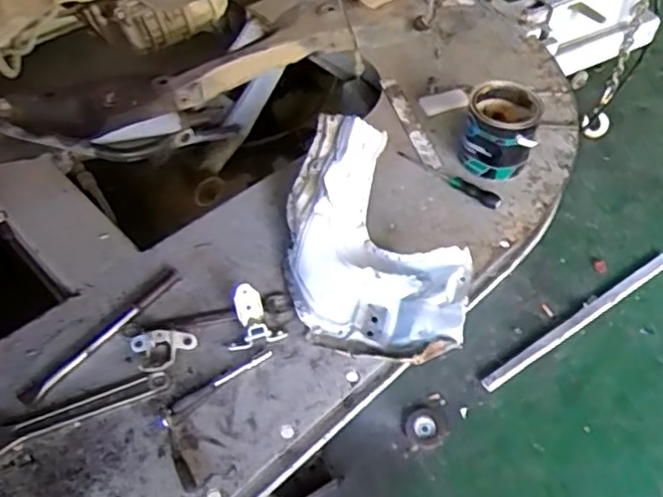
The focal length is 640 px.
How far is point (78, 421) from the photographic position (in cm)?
104.2

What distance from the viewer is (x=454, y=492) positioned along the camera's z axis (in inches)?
58.23

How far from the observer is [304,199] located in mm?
1271

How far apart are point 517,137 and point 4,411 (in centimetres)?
108.6

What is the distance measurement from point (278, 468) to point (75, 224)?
0.650 metres

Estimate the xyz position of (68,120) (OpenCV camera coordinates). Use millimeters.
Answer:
(-434, -211, 1080)

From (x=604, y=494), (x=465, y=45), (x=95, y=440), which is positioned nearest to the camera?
(x=95, y=440)

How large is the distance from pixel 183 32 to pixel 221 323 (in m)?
0.520

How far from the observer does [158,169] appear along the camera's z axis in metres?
2.095

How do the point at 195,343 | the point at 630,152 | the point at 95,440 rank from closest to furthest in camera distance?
the point at 95,440 → the point at 195,343 → the point at 630,152

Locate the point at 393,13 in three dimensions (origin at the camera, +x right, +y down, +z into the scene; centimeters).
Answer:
(10.6, -40.2, 108.5)

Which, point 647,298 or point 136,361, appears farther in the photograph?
point 647,298

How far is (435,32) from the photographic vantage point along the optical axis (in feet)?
5.450

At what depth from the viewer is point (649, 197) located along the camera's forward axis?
209.7cm

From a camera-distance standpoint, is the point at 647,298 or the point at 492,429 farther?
the point at 647,298

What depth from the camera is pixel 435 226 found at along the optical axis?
1.340 meters

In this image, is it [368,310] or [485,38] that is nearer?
[368,310]

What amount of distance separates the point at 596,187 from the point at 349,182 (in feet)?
4.057

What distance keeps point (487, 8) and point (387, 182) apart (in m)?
0.798

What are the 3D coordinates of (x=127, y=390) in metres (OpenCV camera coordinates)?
(-0.336, 0.234, 1.074)

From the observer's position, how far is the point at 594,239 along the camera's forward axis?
1943mm

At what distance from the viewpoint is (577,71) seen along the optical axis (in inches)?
79.67

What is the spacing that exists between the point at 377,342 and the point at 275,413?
0.216 m
